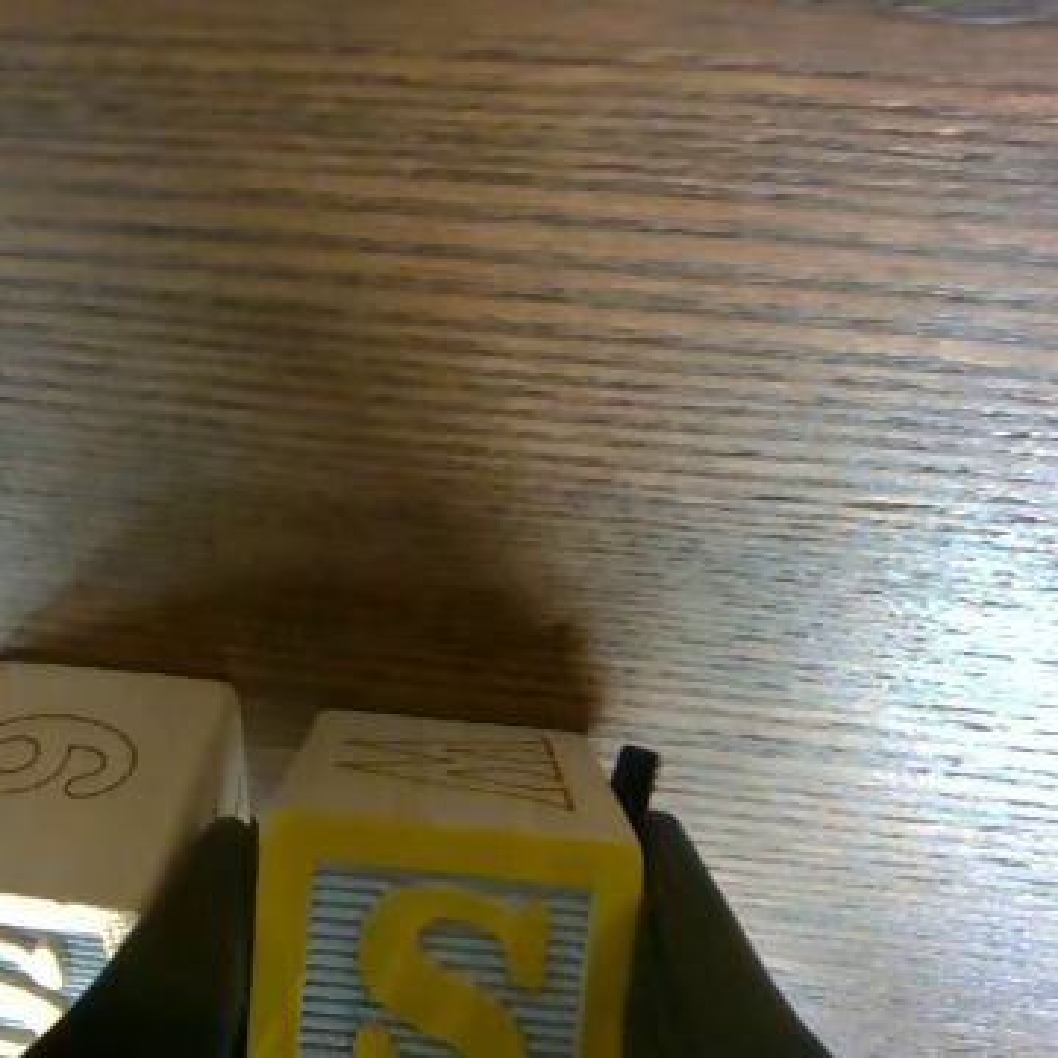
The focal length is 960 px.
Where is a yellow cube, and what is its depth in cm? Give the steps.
Pixel: (448, 891)
Edges: (258, 882), (640, 903)
Size in the image = sqrt((640 - 258)**2 + (903 - 882)**2) = 383 px
Physical size ~ 3.0 cm
Distance = focal length * physical size / size in the image = 960 * 3.0 / 383 = 7.5 cm
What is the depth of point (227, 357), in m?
0.09
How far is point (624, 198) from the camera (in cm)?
7.6
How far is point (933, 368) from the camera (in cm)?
8.0
